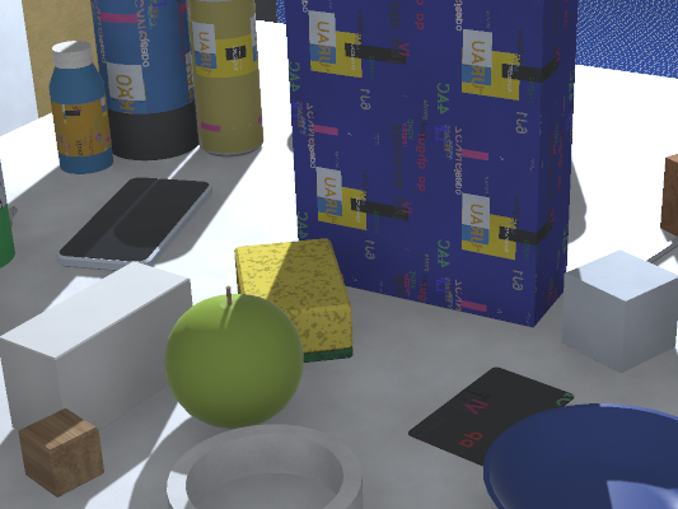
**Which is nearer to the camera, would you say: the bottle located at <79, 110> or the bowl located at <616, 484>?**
bowl

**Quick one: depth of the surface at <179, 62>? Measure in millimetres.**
1062

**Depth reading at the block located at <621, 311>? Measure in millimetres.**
747

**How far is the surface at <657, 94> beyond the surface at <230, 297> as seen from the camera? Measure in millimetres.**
470

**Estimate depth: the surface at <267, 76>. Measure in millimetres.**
1261

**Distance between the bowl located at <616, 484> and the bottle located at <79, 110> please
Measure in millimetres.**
554

